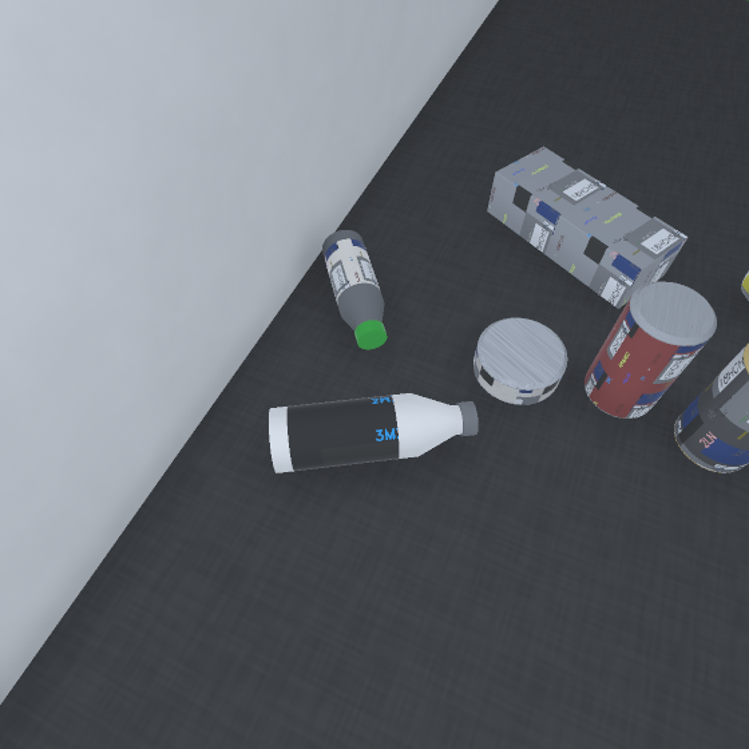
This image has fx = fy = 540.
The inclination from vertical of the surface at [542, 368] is 90°.
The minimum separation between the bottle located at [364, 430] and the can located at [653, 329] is 12.1 cm.
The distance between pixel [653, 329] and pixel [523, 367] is 11.7 cm.
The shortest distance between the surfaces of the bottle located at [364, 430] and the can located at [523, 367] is 3.5 cm.
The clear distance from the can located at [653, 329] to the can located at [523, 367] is 2.4 cm.
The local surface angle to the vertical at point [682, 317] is 90°.
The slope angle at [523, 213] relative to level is 90°.
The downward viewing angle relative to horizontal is 56°.
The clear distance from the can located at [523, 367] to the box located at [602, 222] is 10.3 cm.
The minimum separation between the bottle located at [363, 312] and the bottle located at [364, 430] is 7.1 cm.
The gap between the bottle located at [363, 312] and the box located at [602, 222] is 17.4 cm.
